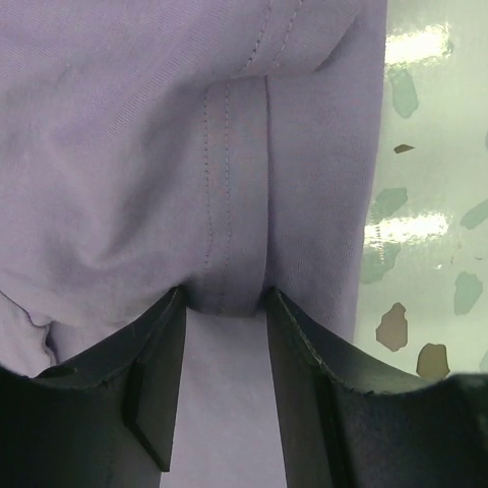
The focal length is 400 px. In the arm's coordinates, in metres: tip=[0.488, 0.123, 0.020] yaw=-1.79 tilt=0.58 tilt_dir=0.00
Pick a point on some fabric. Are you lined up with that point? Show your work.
Fabric: pixel (102, 155)
Where the gripper would land: (225, 298)
Error right in the image: about -0.036 m
Error up in the image: about 0.052 m
Image right, in the arm's axes = (cos(yaw), sin(yaw)) = (cos(-1.79), sin(-1.79)) = (-0.217, -0.976)
Image up, in the arm's axes = (-sin(yaw), cos(yaw)) = (0.976, -0.217)
Move = error right * image right + error up * image up = -0.036 * (-0.217, -0.976) + 0.052 * (0.976, -0.217) = (0.059, 0.024) m
New position = tip + move = (0.488, 0.123) + (0.059, 0.024) = (0.547, 0.147) m
Length of the move = sqrt(0.059^2 + 0.024^2) = 0.064 m
Lined up (within 0.02 m)? 0.064 >= 0.02, so no
